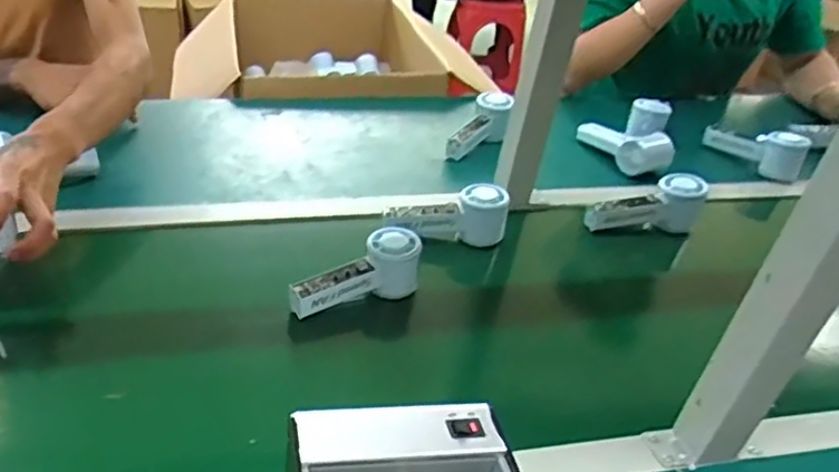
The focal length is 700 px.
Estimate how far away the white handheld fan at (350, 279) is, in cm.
75.3
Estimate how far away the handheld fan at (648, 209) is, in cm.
90.9
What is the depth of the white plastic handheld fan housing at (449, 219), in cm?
84.7
